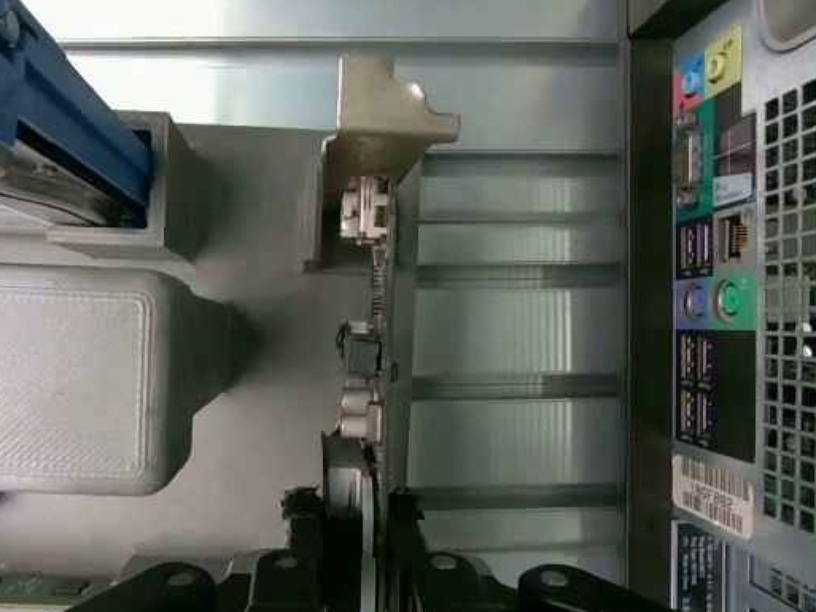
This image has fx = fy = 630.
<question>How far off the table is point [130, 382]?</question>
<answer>5.5 in</answer>
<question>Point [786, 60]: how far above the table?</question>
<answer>2.5 in</answer>
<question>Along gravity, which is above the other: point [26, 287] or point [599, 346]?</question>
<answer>point [26, 287]</answer>
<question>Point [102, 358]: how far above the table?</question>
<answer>5.5 in</answer>
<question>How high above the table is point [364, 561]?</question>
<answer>3.4 in</answer>
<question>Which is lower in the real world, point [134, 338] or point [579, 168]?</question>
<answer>point [579, 168]</answer>
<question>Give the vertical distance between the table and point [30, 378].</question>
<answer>5.5 in</answer>
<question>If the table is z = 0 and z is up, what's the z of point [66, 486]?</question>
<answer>5.5 in</answer>
